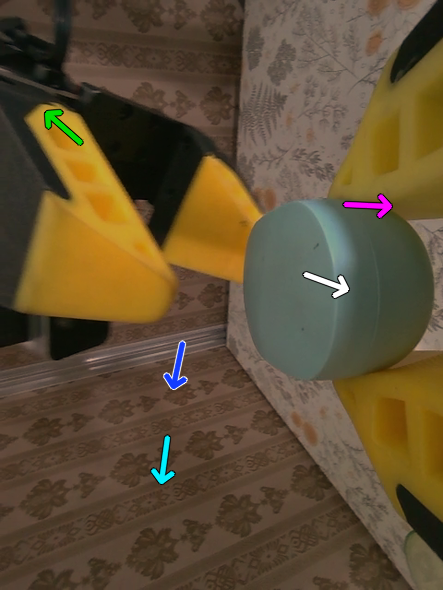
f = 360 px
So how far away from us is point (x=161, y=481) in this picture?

59.9 centimetres

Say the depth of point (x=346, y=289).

6.0 centimetres

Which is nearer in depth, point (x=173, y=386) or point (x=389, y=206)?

point (x=389, y=206)

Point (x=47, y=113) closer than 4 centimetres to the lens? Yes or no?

no

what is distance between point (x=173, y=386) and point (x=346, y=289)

77.9 centimetres

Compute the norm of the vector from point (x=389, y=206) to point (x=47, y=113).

8.8 centimetres

